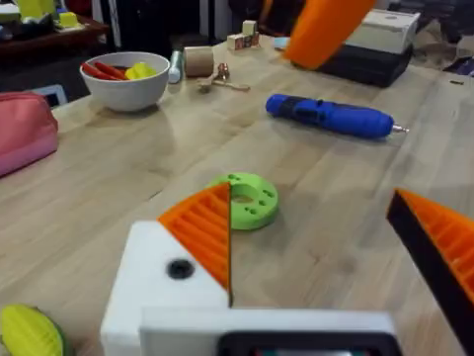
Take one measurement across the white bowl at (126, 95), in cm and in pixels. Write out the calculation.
True size ≈ 13.3 cm
Edge pixels: (85, 81), (166, 81)
Size in pixels = 166 − 85 = 81 px
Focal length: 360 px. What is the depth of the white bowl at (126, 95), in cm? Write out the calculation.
Depth = focal length × true size ÷ size in pixels = 360 × 13.3 ÷ 81 = 59.1 cm
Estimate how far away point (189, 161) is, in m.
0.519
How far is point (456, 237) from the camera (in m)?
0.141
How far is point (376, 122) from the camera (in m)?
0.548
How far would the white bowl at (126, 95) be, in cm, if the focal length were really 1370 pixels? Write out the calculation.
Depth = focal length × true size ÷ size in pixels = 1370 × 13.3 ÷ 81 = 225.0 cm
